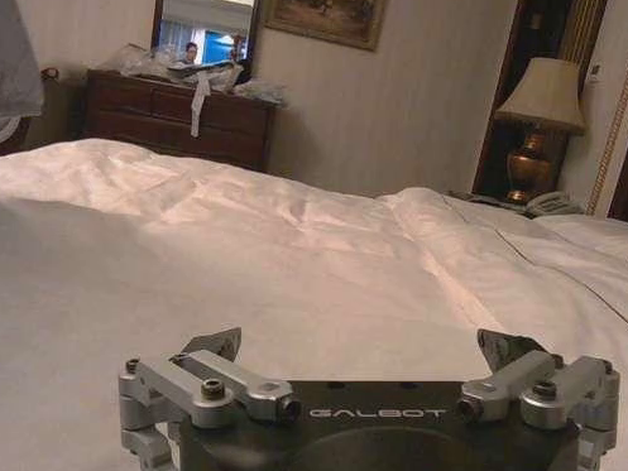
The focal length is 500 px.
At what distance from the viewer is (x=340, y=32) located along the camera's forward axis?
3506 mm

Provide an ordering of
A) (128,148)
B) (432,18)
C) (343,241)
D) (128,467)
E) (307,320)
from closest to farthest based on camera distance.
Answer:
(128,467), (307,320), (343,241), (128,148), (432,18)

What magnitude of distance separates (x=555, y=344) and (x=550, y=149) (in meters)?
2.202

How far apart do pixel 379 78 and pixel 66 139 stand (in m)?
2.200

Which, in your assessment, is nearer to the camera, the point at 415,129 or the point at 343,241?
the point at 343,241

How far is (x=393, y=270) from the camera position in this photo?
850mm

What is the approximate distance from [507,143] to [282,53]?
1750 millimetres

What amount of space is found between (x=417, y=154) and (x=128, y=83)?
207.5 cm

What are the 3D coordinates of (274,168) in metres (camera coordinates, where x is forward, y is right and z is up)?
(3.731, -0.291, 0.506)

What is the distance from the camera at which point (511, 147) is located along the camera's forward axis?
3.492m

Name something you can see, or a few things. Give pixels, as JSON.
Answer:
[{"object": "mirror", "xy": [209, 11]}]

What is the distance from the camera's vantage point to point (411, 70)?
3.589 m

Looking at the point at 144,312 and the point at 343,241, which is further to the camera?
the point at 343,241

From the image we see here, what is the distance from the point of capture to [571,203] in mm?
2178

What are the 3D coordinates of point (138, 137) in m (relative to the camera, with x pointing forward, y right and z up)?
(3.171, -1.113, 0.628)

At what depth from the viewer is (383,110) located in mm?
3654

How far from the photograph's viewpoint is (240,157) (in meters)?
3.220

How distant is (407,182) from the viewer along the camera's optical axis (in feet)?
12.430
